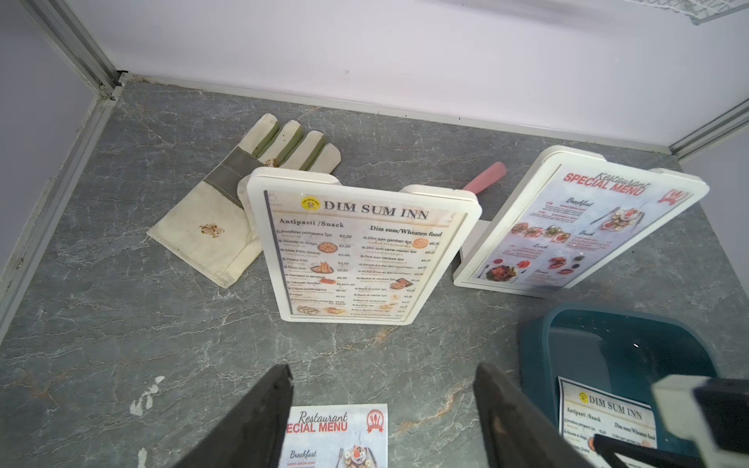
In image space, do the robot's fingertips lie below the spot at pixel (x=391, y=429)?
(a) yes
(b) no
(b) no
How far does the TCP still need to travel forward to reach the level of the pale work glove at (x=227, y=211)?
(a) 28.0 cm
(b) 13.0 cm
(a) 28.0 cm
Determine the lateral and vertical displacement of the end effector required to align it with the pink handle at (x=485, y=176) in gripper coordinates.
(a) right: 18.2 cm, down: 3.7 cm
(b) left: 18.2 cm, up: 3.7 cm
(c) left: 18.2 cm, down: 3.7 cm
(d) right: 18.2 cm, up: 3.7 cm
(a) right: 18.2 cm, down: 3.7 cm
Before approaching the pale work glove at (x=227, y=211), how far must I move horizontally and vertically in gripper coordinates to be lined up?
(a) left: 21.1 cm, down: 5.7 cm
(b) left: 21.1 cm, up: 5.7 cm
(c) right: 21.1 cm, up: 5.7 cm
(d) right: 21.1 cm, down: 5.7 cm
(a) left: 21.1 cm, down: 5.7 cm
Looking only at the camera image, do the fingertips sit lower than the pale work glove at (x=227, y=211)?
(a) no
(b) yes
(b) yes
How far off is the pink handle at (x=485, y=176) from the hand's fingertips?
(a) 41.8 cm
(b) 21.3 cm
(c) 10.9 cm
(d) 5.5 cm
(a) 41.8 cm
